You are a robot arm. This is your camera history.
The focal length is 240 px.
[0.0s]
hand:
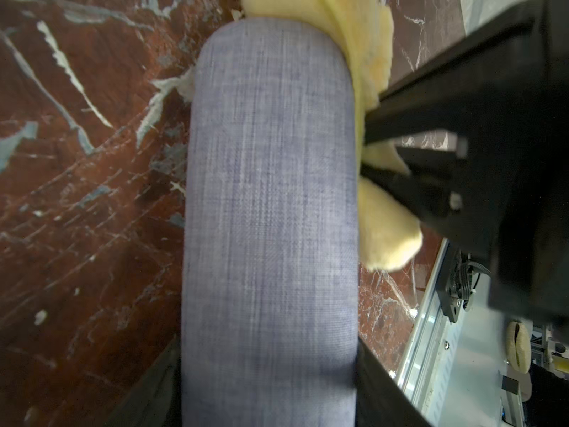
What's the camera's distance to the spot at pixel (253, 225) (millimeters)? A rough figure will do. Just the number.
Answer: 71
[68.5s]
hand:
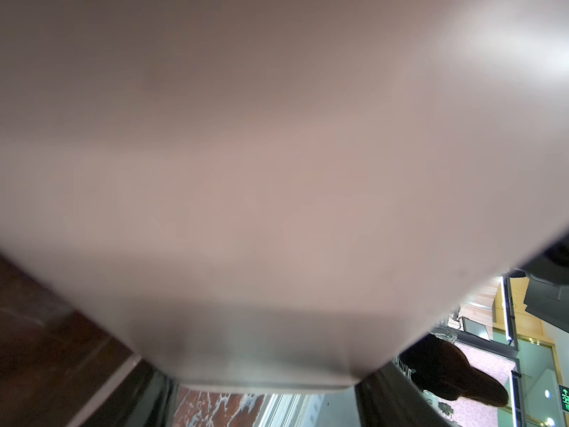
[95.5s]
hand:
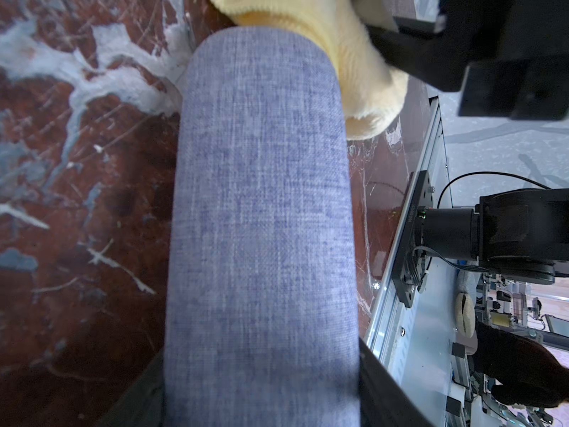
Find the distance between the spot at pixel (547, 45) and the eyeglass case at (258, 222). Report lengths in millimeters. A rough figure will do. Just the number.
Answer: 103
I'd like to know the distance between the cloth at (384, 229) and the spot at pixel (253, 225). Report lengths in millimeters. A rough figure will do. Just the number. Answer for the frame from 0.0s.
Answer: 67
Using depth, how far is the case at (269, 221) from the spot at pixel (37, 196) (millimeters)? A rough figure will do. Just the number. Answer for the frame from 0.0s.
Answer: 71
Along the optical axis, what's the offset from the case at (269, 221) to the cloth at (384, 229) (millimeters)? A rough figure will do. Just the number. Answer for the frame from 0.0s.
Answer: 40
